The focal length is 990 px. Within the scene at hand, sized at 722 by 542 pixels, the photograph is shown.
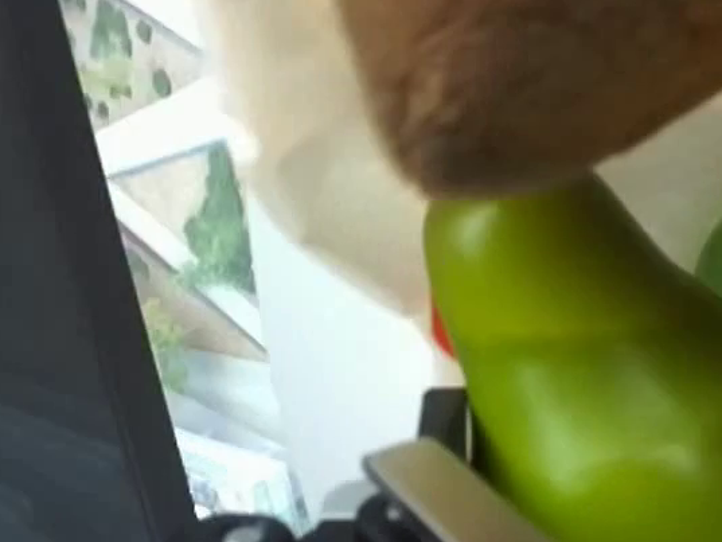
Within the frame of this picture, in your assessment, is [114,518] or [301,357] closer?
[301,357]

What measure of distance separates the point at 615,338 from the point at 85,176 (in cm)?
94.6

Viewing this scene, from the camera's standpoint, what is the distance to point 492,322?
138 mm

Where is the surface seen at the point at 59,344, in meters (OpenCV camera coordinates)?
(-0.303, 0.077, 1.057)

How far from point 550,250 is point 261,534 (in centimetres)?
5.5

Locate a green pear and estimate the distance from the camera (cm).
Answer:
(627, 378), 12.9 cm

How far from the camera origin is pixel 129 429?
113.2cm

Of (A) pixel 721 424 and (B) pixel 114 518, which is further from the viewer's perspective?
(B) pixel 114 518

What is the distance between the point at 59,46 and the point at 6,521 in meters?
0.487

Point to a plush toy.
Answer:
(553, 15)

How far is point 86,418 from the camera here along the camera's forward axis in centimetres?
109.7

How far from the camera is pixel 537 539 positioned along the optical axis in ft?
0.333

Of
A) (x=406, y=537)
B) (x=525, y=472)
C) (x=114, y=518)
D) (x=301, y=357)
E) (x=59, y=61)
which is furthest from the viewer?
(x=114, y=518)

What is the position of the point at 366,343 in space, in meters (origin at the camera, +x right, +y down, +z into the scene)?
(0.003, 0.033, 0.444)

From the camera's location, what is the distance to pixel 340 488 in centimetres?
51.0

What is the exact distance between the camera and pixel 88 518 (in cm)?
112.7

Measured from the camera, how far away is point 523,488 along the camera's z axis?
0.439 feet

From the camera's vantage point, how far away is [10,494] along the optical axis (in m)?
1.067
